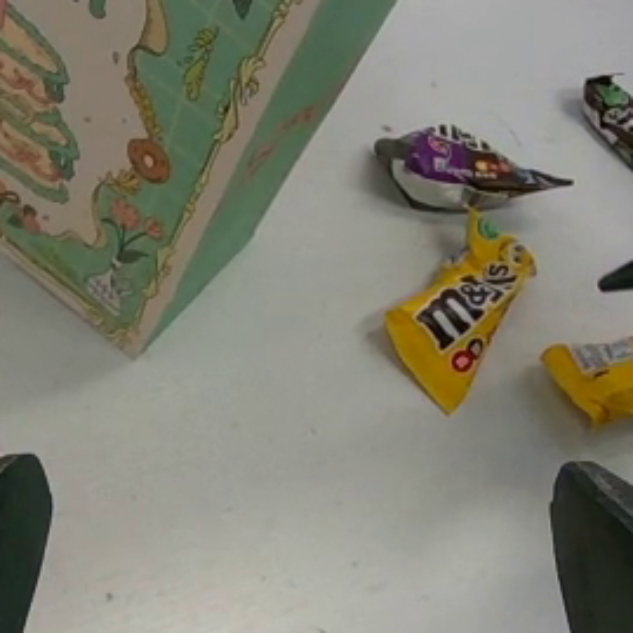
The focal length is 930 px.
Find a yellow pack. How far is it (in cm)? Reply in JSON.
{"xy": [443, 330], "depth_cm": 49.8}
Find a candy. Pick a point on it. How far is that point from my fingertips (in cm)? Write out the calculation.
Where the fingertips would meet: at (294, 480), depth ≈ 14.9 cm
Candy: at (443, 168), depth ≈ 54.8 cm
Forward = object depth - fingertip depth = 54.8 - 14.9 = 39.9 cm
Right of the fingertips ≈ 7.4 cm
Down from the fingertips ≈ -14.0 cm
Straight-line distance = √(forward² + right² + down²) = √(39.9² + 7.4² + (-14.0)²) = 42.9 cm
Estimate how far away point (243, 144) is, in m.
0.314
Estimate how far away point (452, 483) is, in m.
0.481
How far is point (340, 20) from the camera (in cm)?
30.3
